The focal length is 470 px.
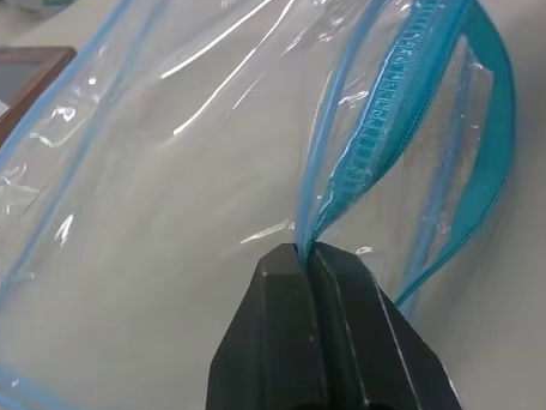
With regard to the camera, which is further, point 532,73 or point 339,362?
point 532,73

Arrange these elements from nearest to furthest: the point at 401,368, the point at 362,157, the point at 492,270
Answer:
the point at 401,368, the point at 362,157, the point at 492,270

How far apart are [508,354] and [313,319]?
4.17 inches

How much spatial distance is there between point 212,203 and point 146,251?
36mm

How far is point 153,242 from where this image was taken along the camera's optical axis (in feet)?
0.686

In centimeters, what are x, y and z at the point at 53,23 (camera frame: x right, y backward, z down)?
(-21.0, -44.5, -17.4)

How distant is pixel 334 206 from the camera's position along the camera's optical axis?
0.306 ft

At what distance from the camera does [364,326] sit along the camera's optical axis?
66mm

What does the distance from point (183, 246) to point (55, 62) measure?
23.6 centimetres

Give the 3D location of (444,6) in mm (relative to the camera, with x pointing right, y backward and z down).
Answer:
(38, -109, -45)

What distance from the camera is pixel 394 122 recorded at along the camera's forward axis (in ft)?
0.315

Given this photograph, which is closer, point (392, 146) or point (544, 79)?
point (392, 146)

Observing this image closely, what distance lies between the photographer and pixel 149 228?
21.4 cm

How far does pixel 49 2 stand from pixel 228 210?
14.57 inches

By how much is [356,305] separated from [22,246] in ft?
0.711

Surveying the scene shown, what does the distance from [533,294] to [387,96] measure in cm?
9.5

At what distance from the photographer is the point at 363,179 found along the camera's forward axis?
0.095 metres

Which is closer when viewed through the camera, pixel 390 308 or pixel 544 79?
pixel 390 308

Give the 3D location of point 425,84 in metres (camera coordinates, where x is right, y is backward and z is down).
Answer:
(0.032, -0.100, -0.025)

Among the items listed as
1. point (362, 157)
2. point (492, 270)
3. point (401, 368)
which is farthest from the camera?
point (492, 270)

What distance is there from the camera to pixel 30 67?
370 millimetres

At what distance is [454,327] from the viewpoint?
151mm

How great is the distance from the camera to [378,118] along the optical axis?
97mm
